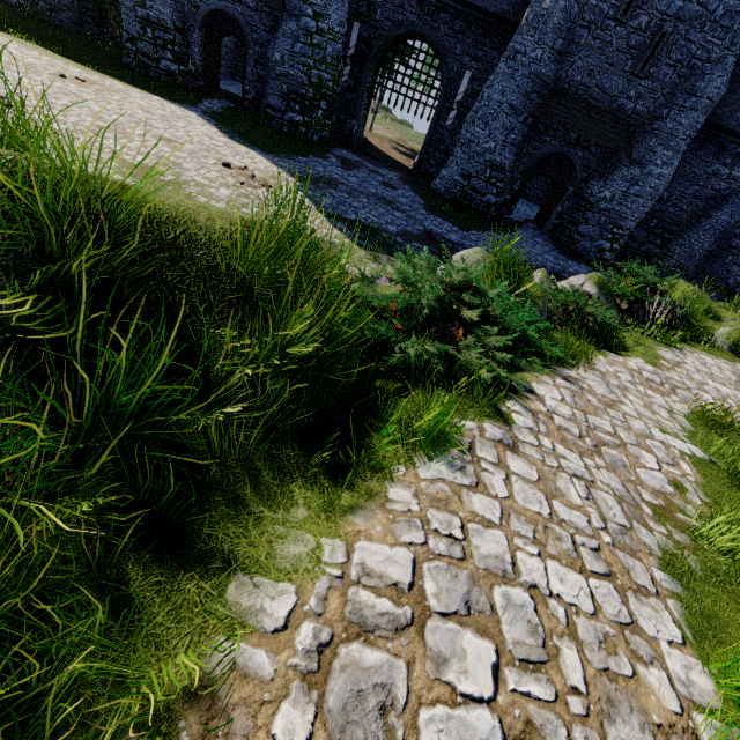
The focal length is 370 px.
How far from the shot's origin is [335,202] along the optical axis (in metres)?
14.6

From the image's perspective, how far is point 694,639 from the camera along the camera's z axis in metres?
2.63

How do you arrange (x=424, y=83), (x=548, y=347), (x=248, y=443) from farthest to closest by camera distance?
1. (x=424, y=83)
2. (x=548, y=347)
3. (x=248, y=443)

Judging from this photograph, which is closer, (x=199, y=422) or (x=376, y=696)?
(x=376, y=696)

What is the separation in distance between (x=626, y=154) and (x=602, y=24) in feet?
19.5

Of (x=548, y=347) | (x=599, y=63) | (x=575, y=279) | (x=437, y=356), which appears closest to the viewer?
(x=437, y=356)

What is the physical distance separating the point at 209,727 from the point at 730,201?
1254 inches

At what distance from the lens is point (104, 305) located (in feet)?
7.97

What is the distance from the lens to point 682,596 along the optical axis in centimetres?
297

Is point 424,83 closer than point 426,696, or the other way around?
point 426,696

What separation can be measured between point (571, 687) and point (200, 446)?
252 centimetres

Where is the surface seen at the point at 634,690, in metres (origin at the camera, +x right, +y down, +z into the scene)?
(1.51, 1.83, 2.11)

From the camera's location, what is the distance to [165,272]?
2.80 meters

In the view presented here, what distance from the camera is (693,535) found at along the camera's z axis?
3.80m

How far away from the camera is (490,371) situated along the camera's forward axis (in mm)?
4262

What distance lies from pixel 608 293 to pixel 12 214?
1101cm

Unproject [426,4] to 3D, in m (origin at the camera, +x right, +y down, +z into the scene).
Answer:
(3.11, -20.29, 20.52)

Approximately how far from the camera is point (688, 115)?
1875 centimetres

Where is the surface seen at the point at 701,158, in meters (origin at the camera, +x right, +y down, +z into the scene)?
(19.33, -12.32, 21.59)

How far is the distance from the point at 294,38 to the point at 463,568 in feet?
83.9

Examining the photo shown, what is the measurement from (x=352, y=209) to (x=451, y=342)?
12.0 meters

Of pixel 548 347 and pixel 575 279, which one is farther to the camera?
pixel 575 279

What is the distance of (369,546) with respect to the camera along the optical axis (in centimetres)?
221
